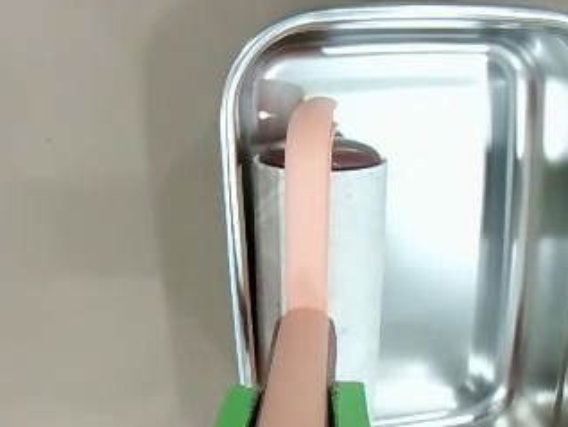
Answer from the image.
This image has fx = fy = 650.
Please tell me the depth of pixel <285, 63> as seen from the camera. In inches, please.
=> 8.9
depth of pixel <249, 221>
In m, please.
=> 0.199
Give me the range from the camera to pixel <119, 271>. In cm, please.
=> 24.4
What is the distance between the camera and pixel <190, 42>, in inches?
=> 8.8
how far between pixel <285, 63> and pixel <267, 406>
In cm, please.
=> 13.1
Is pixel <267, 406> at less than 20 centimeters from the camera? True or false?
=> true
